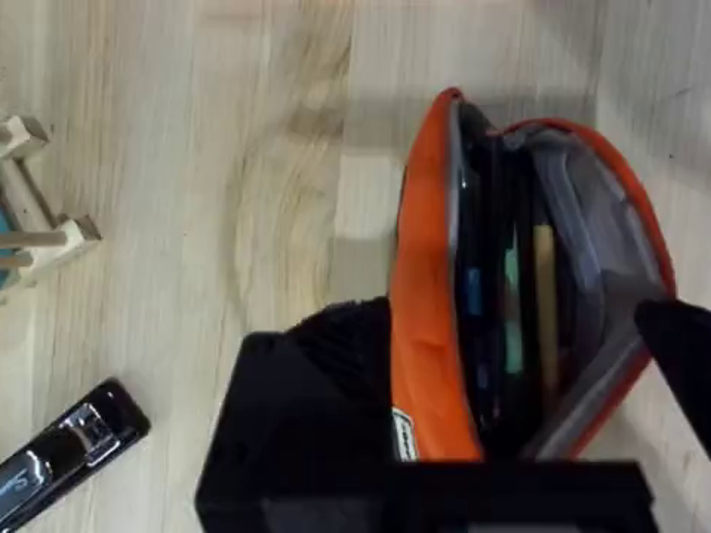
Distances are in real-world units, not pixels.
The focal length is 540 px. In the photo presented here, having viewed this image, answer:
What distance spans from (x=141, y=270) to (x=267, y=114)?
0.120 metres

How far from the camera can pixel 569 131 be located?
215 millimetres

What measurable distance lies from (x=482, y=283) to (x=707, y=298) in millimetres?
153

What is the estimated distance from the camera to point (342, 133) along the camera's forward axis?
308 millimetres

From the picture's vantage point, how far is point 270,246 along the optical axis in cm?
32.0

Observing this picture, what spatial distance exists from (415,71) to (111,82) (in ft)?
0.587

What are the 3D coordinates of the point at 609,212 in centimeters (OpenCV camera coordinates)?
(9.7, -2.1, 20.0)

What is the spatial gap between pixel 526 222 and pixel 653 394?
0.141 metres

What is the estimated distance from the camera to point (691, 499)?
28.9 centimetres

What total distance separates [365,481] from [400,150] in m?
0.237

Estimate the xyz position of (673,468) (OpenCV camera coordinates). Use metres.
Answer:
(0.178, 0.114, 0.290)

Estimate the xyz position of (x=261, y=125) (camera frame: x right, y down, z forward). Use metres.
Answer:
(-0.054, -0.081, 0.316)

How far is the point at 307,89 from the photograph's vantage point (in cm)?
31.0

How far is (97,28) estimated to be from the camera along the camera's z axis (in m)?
0.329

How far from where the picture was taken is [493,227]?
226mm

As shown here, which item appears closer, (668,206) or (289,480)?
(289,480)

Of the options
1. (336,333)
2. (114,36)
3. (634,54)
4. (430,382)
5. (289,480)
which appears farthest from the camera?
(114,36)

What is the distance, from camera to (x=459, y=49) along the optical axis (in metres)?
0.294

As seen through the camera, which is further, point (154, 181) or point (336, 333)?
point (154, 181)

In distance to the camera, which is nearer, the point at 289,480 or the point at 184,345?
the point at 289,480

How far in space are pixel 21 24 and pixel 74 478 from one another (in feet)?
0.899

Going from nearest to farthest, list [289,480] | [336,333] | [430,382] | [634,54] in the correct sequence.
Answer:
[289,480]
[336,333]
[430,382]
[634,54]

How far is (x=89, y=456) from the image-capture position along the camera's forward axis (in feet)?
1.083
